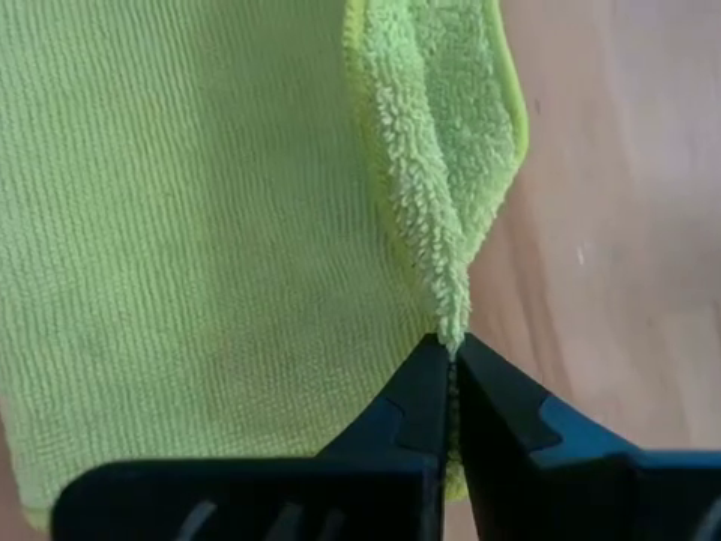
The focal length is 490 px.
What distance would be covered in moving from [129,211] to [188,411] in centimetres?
5.4

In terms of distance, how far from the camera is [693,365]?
14.8 centimetres

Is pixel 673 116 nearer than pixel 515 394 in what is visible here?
No

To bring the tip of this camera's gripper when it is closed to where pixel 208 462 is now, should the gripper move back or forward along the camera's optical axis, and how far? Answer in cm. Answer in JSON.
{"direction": "back", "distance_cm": 7.1}

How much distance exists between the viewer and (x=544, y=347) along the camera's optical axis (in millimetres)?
147

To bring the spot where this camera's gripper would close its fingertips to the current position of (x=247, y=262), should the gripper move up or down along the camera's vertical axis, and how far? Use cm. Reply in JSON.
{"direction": "up", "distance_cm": 2.1}

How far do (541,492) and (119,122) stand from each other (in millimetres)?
130

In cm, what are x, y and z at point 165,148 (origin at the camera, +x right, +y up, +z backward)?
(-5.0, 3.2, -13.2)

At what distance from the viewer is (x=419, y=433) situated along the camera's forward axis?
6.2 centimetres

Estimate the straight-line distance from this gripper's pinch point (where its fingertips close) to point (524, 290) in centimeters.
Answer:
5.0

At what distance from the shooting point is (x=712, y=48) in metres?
0.145

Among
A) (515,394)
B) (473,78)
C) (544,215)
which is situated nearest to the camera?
(515,394)

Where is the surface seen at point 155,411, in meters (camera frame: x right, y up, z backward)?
(-0.053, -0.037, -0.131)

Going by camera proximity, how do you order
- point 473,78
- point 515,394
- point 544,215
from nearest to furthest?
point 515,394, point 473,78, point 544,215

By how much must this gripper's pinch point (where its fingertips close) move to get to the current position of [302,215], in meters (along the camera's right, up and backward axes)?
(-0.035, 0.034, -0.026)

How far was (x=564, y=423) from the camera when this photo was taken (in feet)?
0.208

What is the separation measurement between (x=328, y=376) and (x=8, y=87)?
0.354ft

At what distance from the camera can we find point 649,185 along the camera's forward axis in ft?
0.478

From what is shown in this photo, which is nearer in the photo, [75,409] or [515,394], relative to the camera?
[515,394]

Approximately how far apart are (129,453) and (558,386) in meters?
0.123

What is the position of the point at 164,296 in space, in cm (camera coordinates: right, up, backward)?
(-5.1, -0.7, -13.1)

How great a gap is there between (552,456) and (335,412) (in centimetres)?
8.4

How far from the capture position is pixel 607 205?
5.73 inches

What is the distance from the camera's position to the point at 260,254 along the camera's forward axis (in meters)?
0.134

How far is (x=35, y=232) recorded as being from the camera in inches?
5.08

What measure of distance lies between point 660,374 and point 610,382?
0.68 inches
